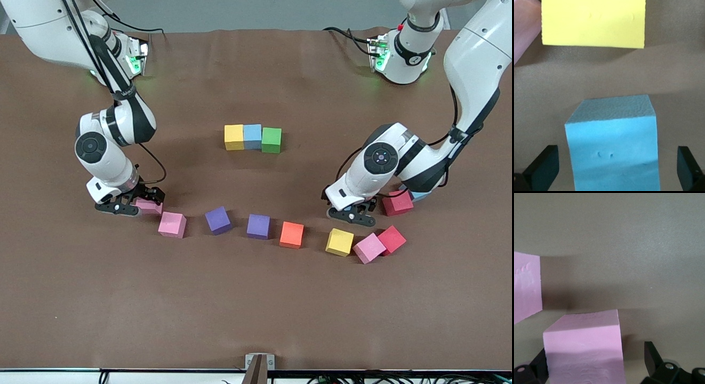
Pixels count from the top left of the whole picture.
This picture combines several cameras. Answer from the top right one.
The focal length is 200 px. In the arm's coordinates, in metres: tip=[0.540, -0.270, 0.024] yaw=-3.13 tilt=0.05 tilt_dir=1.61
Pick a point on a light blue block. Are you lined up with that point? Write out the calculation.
Light blue block: pixel (613, 149)
Spot straight below the gripper: (617, 157)
Gap right in the picture ≈ -0.001 m
Gap up in the picture ≈ 0.021 m
Picture right, in the arm's axes = (cos(yaw), sin(yaw)) = (cos(-3.13), sin(-3.13)) = (-1.000, -0.012)
Picture up, in the arm's axes = (-sin(yaw), cos(yaw)) = (0.012, -1.000)
Move = gap right × picture right + gap up × picture up = -0.001 × (-1.000, -0.012) + 0.021 × (0.012, -1.000) = (0.001, -0.021) m
Target = tip + move = (0.540, -0.270) + (0.001, -0.021) = (0.541, -0.291) m
Distance to move = √(0.001² + (-0.021)²) = 0.021 m
Lined up (within 0.02 m)? 0.021 ≥ 0.02, so no
